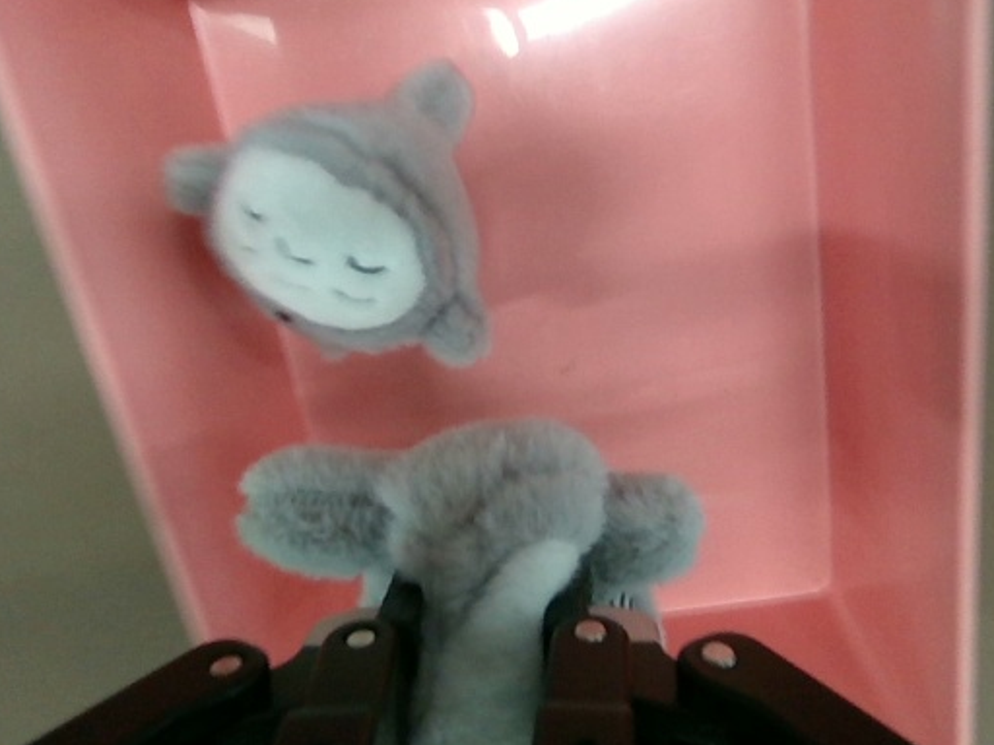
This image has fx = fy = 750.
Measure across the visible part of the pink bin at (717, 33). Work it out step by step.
Physical size ≈ 24.7 cm
Opposite edges: (59, 272), (983, 296)
Size in the image = √((983 − 59)² + (296 − 272)²) = 924 px
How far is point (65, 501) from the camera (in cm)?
33.1
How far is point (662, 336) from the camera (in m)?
0.305
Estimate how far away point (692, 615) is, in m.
0.345
